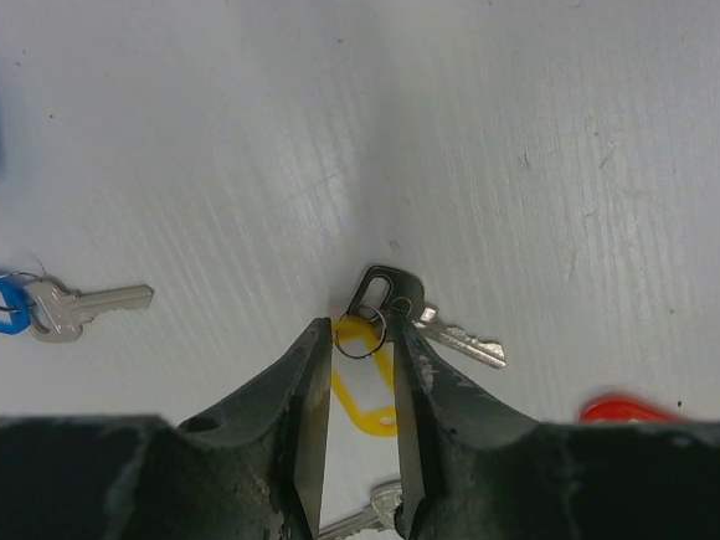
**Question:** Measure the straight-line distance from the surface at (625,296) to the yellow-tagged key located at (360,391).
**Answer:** roughly 0.088m

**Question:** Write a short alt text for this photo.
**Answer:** Black gripper fingers are positioned at a key with a yellow tag on a pale surface, with other keys nearby.

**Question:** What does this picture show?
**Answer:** It shows a dark two-fingered gripper at a ring that joins a black-headed key and a yellow tag, with other keys lying around it.

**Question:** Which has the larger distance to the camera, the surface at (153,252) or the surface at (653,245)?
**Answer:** My answer is the surface at (153,252).

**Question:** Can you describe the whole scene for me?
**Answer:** Several keys lie on a scuffed, pale grey surface seen from above. Two dark gripper fingers reach in from the bottom toward a black-headed key with a ring and a yellow tag. A key with a blue tag is on the left, another key is partly hidden at the bottom, and part of a red object shows at the lower right.

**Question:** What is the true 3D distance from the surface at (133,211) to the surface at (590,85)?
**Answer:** About 0.137m apart.

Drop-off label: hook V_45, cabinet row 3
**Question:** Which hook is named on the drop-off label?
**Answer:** The label names hook V_45.

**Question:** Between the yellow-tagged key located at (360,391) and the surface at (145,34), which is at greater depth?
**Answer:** The yellow-tagged key located at (360,391) is farther.

